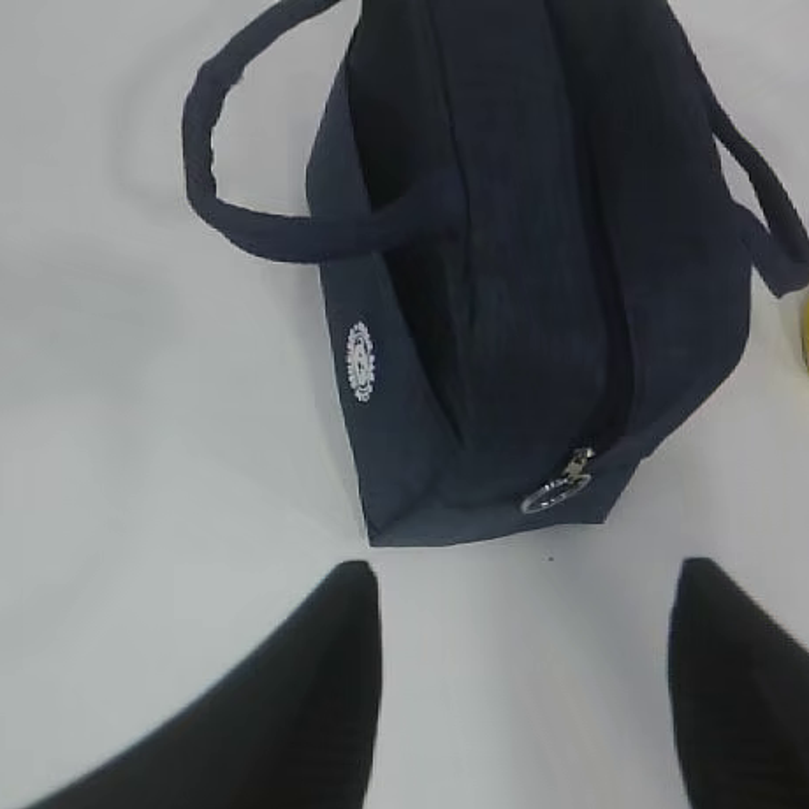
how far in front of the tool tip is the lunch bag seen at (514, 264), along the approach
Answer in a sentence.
The gripper's remaining advance to be level with the lunch bag seen at (514, 264) is 18.3 cm.
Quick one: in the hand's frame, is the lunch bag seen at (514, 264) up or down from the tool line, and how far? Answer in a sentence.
To line the gripper up with the lunch bag seen at (514, 264) in its own frame, it must move 1.0 cm up.
